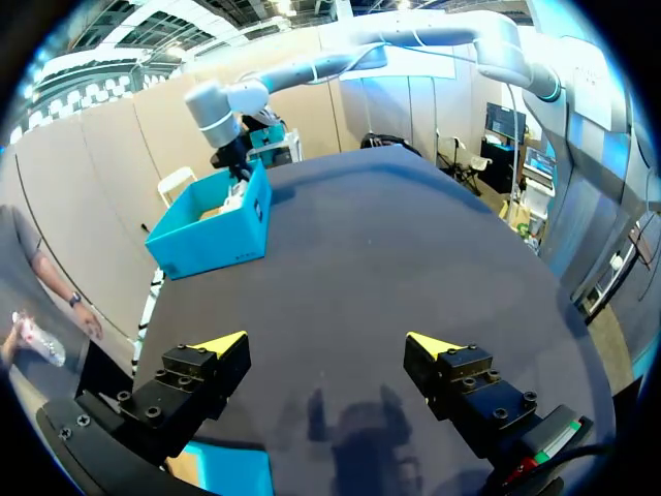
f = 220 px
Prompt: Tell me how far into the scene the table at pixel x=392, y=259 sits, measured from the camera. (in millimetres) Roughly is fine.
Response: 431 mm.

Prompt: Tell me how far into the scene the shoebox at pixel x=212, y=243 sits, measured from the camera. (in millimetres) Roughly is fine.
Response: 447 mm.

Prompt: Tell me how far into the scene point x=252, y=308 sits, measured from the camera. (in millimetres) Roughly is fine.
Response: 396 mm.

